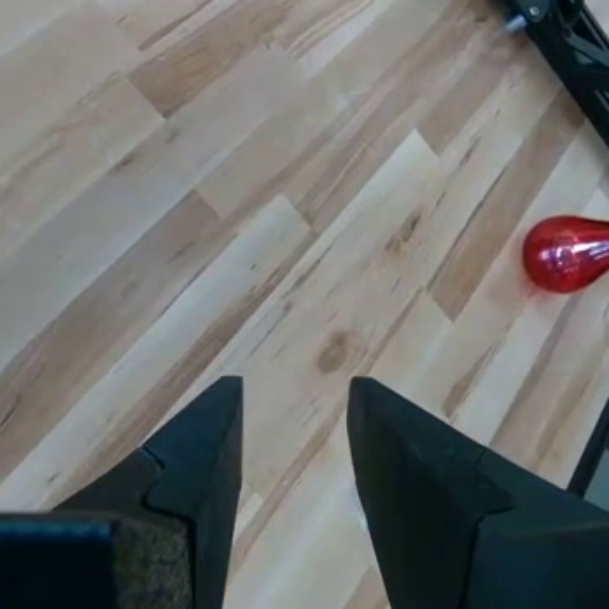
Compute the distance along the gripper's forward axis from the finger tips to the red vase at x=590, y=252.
About 355 millimeters.
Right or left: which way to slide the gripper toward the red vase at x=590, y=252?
Pretty sure it's right.
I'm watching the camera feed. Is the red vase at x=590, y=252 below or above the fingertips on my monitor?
In the image, the red vase at x=590, y=252 is above the fingertips.
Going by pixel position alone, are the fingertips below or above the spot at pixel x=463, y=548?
In the 2D image, the fingertips are above the spot at pixel x=463, y=548.
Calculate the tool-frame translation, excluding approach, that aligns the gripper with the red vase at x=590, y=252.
Move the gripper 267 millimeters right and 63 millimeters down.
